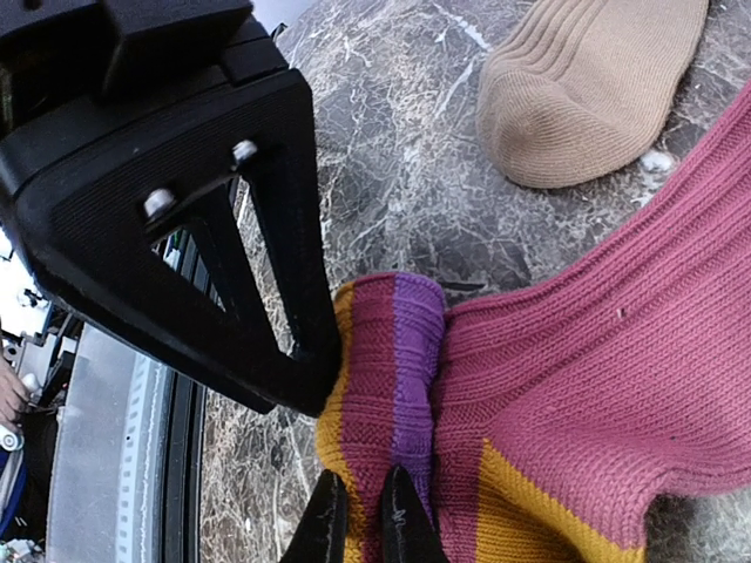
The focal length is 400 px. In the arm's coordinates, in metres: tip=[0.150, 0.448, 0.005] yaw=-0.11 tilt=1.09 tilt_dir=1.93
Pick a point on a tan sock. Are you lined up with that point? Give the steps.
Tan sock: at (577, 88)
Spot straight below the gripper: (366, 486)
Gap right in the picture ≈ 0.078 m
Gap up in the picture ≈ 0.108 m
Picture right, in the arm's axes = (cos(yaw), sin(yaw)) = (cos(-0.11), sin(-0.11)) = (0.994, -0.110)
Picture up, in the arm's axes = (-sin(yaw), cos(yaw)) = (0.110, 0.994)
Move = gap right × picture right + gap up × picture up = 0.078 × (0.994, -0.110) + 0.108 × (0.110, 0.994) = (0.089, 0.099) m
New position = tip + move = (0.150, 0.448) + (0.089, 0.099) = (0.239, 0.547) m
Distance to move = √(0.089² + 0.099²) = 0.133 m
Lined up (within 0.02 m)? 0.133 ≥ 0.02, so no
